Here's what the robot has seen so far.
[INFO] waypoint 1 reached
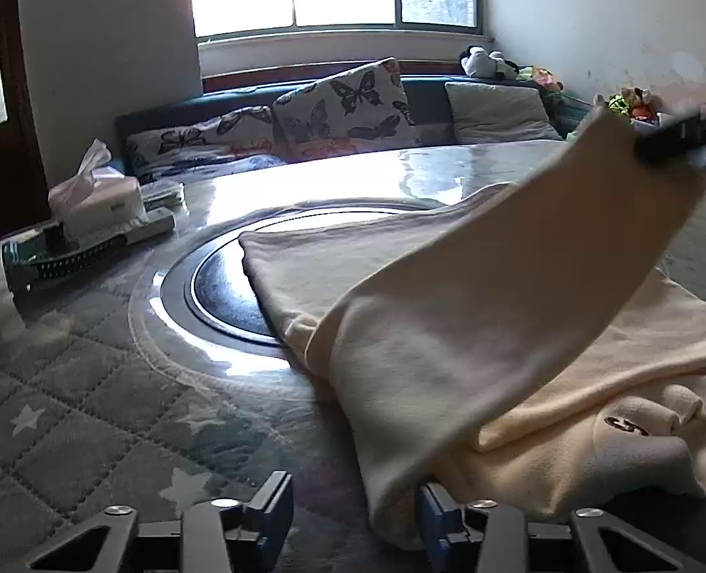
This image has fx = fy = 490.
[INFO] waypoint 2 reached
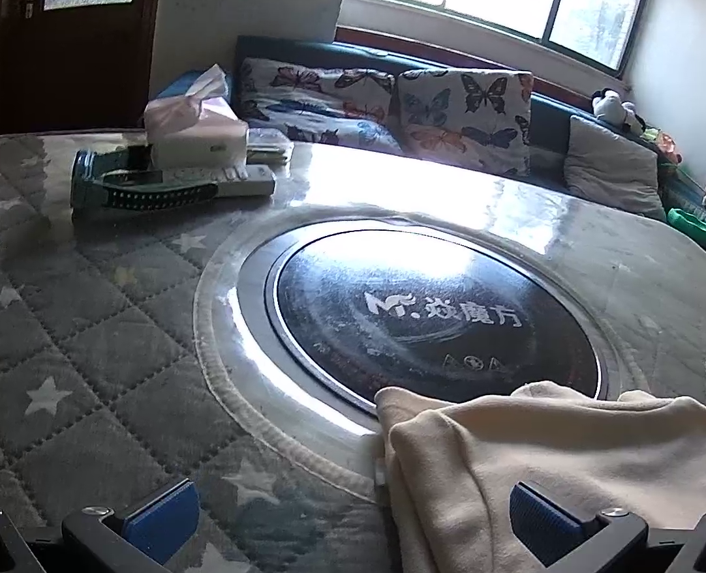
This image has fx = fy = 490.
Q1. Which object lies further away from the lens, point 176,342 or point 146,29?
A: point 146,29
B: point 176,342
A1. A

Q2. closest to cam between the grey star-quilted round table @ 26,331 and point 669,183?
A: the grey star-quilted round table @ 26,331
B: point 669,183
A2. A

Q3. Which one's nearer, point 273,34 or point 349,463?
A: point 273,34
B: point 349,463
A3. B

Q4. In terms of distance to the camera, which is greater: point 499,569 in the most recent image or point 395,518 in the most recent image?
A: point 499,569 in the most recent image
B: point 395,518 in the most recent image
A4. B

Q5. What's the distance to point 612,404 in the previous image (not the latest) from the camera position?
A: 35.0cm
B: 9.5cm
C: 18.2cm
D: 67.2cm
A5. C

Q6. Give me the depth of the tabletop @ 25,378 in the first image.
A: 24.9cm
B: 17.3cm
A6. A

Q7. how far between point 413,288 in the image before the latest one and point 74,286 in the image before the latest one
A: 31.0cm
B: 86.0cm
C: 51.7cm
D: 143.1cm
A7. A

